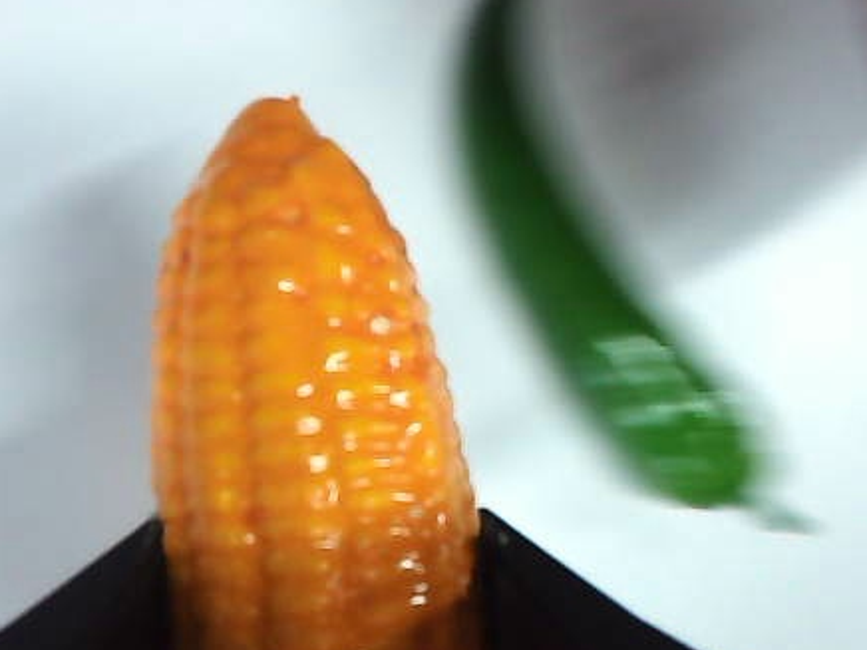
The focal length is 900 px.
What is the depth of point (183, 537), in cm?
11.3
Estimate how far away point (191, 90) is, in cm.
22.2
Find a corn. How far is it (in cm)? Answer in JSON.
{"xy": [311, 537], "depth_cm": 10.4}
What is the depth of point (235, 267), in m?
0.112
